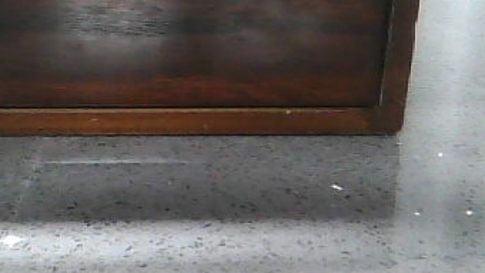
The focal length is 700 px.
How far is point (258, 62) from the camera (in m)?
0.333
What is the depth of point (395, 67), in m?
0.333
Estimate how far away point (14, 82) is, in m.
0.336
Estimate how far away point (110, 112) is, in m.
0.343
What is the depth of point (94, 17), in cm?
32.5
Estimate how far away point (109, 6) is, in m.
0.324
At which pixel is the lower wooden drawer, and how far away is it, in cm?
(190, 19), 32.7 cm
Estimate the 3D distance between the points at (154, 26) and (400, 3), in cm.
11.3
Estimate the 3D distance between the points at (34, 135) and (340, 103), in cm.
14.9
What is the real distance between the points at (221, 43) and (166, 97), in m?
0.038
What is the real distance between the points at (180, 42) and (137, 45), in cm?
2.0
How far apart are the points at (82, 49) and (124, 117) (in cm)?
4.0
